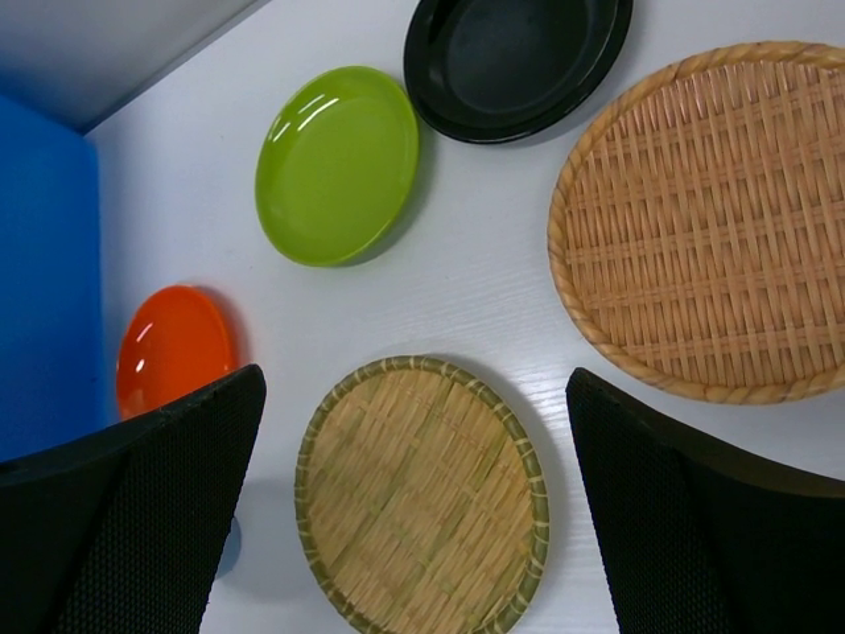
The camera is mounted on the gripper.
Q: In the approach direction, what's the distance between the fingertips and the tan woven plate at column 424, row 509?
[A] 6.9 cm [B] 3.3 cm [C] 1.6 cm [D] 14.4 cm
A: B
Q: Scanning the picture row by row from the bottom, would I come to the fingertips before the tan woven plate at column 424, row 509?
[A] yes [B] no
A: B
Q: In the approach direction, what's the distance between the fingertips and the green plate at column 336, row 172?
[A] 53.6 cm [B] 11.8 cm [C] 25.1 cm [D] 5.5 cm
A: C
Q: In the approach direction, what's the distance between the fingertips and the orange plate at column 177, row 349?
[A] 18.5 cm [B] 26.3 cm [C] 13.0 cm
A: A
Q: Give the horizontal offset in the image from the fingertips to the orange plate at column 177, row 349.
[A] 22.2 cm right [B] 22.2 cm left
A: B
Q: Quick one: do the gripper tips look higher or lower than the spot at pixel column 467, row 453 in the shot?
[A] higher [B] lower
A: A
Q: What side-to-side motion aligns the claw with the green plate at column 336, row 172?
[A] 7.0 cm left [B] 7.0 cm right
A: A
